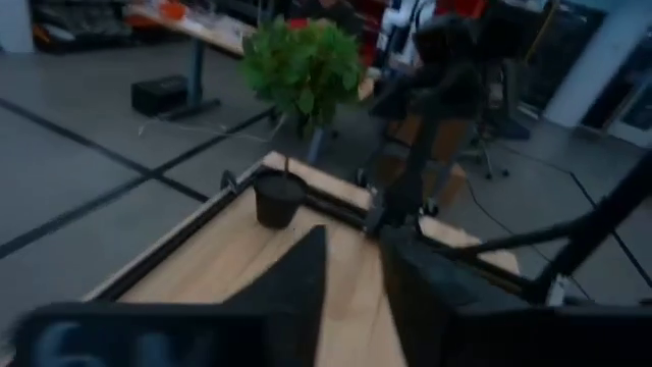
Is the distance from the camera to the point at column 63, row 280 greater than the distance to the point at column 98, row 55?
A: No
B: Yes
A
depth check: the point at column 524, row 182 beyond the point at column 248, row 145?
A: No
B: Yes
B
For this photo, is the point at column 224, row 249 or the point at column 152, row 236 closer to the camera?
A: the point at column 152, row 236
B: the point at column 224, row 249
B
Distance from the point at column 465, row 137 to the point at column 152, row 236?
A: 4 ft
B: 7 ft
B
